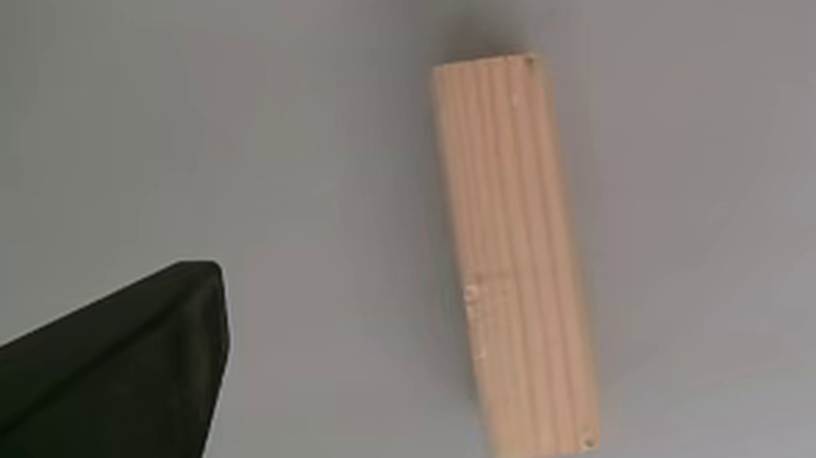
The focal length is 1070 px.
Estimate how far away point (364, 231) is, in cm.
38.7
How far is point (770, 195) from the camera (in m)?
0.392
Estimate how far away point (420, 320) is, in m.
0.385
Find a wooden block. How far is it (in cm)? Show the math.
Position in the image: (495, 104)
Edges: (489, 58), (547, 457)
Apparent size = √((547 - 489)² + (457 - 58)²) = 403 px
Physical size ≈ 12.3 cm
Distance from the camera = focal length · physical size / apparent size = 1070 · 12.3 / 403 = 32.7 cm
